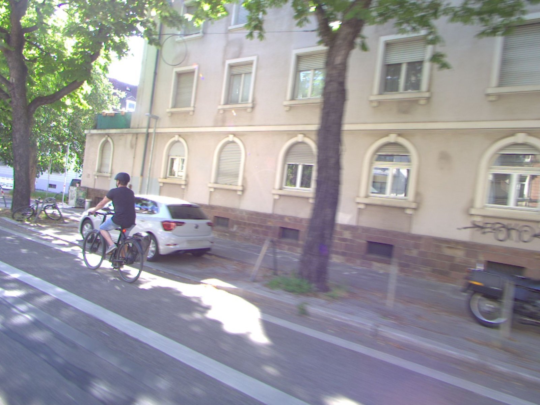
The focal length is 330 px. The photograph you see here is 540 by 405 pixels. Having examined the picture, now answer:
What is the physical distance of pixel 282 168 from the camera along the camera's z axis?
11653 mm

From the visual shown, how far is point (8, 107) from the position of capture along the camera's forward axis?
1316 cm

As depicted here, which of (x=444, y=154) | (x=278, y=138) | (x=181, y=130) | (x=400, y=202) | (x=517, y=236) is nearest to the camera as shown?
(x=517, y=236)

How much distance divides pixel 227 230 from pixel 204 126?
13.9ft

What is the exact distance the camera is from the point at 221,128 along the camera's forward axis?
522 inches

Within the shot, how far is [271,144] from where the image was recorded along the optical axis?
11963 millimetres

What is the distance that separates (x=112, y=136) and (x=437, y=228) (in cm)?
1567

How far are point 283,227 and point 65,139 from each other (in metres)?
23.4

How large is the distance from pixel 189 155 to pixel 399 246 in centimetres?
911

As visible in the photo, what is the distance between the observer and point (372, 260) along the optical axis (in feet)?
31.5

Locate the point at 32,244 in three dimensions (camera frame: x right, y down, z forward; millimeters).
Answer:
(-5760, 980, 8286)

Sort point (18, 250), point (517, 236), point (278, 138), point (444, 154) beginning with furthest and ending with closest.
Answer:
point (278, 138) > point (444, 154) > point (517, 236) > point (18, 250)

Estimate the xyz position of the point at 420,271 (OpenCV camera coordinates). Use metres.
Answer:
(4.09, 1.80, 8.88)

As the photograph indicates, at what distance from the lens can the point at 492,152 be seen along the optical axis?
8211 millimetres

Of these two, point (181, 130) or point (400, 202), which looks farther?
point (181, 130)

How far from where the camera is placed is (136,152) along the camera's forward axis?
16.1 meters

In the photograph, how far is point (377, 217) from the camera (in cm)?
972

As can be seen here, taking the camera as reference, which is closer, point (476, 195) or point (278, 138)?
point (476, 195)

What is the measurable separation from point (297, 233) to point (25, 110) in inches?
428

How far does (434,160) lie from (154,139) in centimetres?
1175

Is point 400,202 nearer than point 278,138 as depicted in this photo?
Yes

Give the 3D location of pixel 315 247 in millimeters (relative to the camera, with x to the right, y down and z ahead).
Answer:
(814, 780, 5885)

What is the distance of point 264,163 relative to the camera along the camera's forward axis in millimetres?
12047
